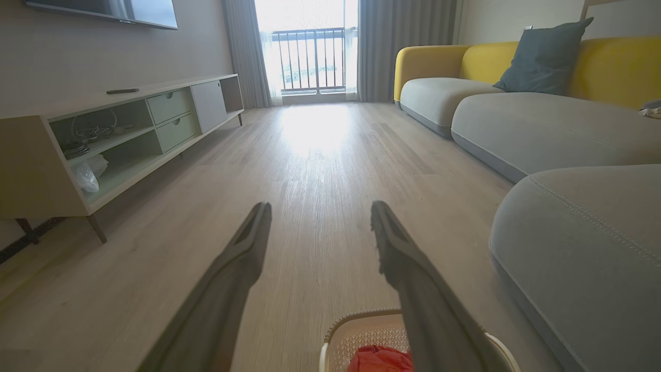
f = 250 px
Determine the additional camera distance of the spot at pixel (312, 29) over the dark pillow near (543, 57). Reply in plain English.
The difference in camera distance, the spot at pixel (312, 29) minus the dark pillow near (543, 57), is 1.86 metres.
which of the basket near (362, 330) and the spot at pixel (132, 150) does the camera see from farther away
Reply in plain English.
Comparing the spot at pixel (132, 150) and the basket near (362, 330), the more distant object is the spot at pixel (132, 150).
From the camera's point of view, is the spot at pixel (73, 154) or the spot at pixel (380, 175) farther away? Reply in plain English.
Comparing the spot at pixel (380, 175) with the spot at pixel (73, 154), the object at greater depth is the spot at pixel (380, 175).
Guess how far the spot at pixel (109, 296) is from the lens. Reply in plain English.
Measured from the camera, the spot at pixel (109, 296) is 0.75 metres away.
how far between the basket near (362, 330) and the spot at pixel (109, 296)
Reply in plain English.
The direct distance between the basket near (362, 330) and the spot at pixel (109, 296) works out to 0.78 metres.
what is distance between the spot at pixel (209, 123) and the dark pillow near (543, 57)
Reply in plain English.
From the spot at pixel (209, 123) to the dark pillow near (543, 57) it is 2.17 metres.
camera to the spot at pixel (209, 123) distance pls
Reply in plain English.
Seen from the camera, the spot at pixel (209, 123) lies at a depth of 1.80 metres.
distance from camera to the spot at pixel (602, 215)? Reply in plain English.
The camera is separated from the spot at pixel (602, 215) by 0.41 metres.
